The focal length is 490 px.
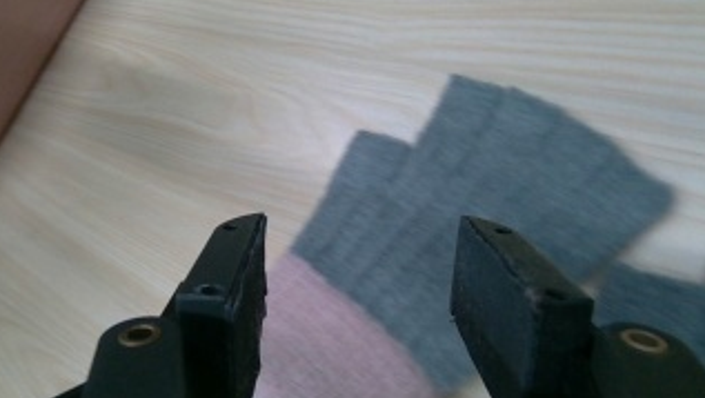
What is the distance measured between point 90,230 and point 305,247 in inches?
6.16

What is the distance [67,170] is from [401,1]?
0.233 metres

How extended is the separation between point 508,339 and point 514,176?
0.376ft

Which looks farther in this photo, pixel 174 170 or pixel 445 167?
pixel 174 170

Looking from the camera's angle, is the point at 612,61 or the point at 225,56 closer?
the point at 612,61

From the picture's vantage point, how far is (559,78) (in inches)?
7.96

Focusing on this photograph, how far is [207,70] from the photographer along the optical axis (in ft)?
0.940

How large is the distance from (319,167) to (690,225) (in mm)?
143

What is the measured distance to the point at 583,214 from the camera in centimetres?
17.2

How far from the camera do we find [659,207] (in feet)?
0.545

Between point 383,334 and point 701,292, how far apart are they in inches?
3.86

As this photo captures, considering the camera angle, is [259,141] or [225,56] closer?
[259,141]

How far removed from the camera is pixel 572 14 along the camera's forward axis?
0.210 meters

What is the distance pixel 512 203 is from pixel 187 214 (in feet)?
0.528

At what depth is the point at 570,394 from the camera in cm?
7.3

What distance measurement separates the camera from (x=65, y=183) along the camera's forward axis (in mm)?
301

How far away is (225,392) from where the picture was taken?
71mm

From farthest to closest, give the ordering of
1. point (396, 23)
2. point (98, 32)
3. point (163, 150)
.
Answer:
1. point (98, 32)
2. point (163, 150)
3. point (396, 23)

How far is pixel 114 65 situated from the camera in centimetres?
32.6

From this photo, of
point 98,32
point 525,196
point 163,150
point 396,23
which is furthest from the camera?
point 98,32

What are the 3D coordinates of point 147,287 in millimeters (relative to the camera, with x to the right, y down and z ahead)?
(-107, 46, 242)

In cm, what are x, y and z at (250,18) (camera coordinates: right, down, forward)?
(-6.2, -10.8, 28.8)

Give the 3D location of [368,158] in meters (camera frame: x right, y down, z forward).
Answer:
(0.006, -0.017, 0.213)
